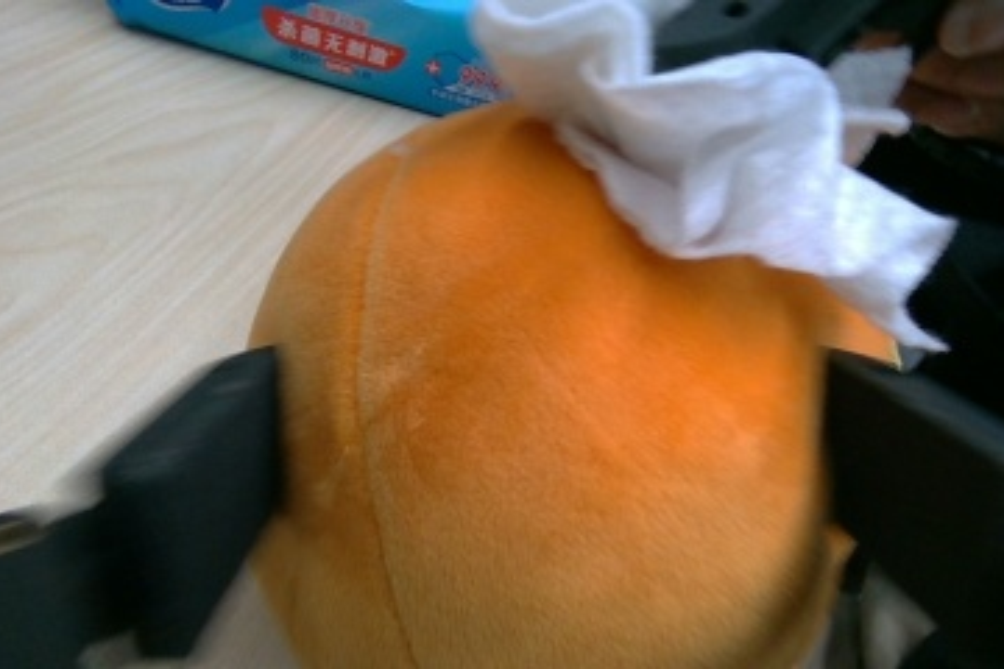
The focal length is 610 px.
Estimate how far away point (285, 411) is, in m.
0.08
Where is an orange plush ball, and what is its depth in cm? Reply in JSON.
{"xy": [553, 511], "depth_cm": 7.3}
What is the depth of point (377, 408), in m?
0.08
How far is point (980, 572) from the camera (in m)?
0.06
